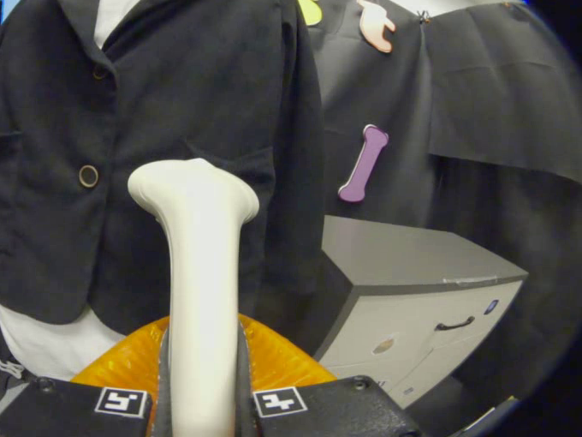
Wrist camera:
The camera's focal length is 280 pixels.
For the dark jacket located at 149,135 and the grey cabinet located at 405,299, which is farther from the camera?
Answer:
The grey cabinet is more distant.
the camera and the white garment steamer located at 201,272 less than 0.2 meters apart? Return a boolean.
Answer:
true
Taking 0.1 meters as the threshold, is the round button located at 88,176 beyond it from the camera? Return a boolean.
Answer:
true
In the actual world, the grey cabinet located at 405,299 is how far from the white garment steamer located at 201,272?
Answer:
Roughly 0.301 meters.
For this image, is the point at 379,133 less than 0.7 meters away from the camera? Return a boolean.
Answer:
false
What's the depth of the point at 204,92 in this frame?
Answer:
Roughly 0.236 meters from the viewpoint.
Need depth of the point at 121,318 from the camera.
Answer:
That's 0.234 meters.
